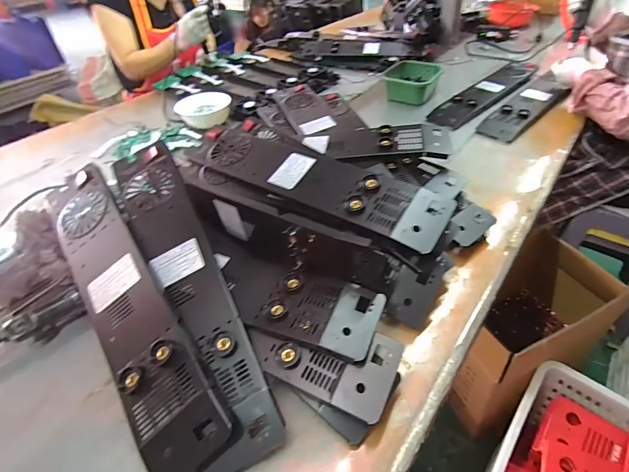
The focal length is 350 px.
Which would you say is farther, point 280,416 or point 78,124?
point 78,124

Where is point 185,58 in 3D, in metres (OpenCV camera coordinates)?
(-0.476, -0.669, 1.368)

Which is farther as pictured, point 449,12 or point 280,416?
point 449,12

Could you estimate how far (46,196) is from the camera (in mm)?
644

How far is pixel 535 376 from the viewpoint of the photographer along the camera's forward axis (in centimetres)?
81.1

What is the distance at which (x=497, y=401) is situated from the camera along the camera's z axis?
34.29 inches

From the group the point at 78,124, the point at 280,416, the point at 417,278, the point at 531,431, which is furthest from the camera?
the point at 78,124

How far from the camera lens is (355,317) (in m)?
0.44

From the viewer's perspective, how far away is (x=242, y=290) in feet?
1.62

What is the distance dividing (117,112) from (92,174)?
0.72 m

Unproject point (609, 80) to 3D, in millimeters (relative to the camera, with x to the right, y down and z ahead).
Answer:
(755, -397, 818)

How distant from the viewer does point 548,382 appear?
2.923ft

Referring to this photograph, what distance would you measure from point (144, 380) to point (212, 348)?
0.08 meters

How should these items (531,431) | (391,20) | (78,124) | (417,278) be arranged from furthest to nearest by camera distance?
(391,20) > (78,124) > (531,431) > (417,278)

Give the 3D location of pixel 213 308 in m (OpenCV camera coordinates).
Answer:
(-0.126, 0.092, 0.472)

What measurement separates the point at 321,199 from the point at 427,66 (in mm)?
799

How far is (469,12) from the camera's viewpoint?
5.573 feet

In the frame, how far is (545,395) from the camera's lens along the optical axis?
91.3cm

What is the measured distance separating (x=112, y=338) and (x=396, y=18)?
5.516ft

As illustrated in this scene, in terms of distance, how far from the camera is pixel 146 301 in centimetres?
49.7

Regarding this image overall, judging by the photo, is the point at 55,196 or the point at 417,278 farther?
the point at 55,196

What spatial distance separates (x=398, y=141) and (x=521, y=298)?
0.85 metres

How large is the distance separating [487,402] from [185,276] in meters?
0.83
